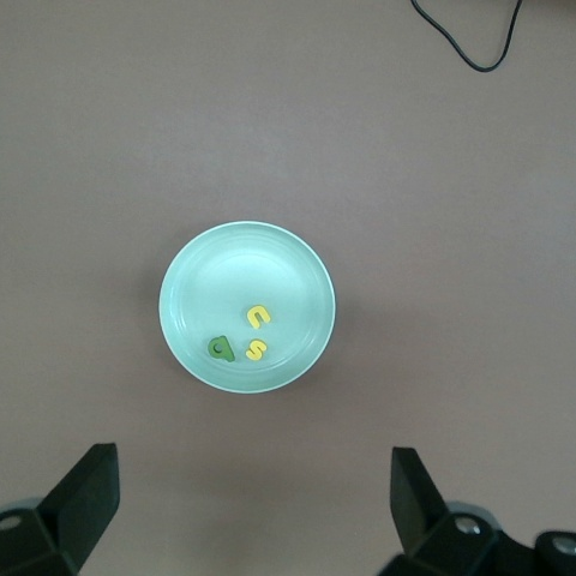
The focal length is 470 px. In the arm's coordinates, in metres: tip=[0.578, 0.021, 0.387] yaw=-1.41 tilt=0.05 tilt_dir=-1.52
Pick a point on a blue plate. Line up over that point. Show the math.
Blue plate: at (247, 294)
Spot straight below the gripper: (262, 301)
Offset right in the picture ≈ -0.017 m
Offset up in the picture ≈ 0.008 m
Picture right, in the arm's axes = (cos(yaw), sin(yaw)) = (cos(-1.41), sin(-1.41)) = (0.160, -0.987)
Picture up, in the arm's axes = (-sin(yaw), cos(yaw)) = (0.987, 0.160)
Move = offset right × picture right + offset up × picture up = -0.017 × (0.160, -0.987) + 0.008 × (0.987, 0.160) = (0.005, 0.018) m
Target = tip + move = (0.578, 0.021) + (0.005, 0.018) = (0.583, 0.039) m
Distance to move = √(0.005² + 0.018²) = 0.019 m
Lined up before moving (within 0.02 m)? 0.019 < 0.02, so yes
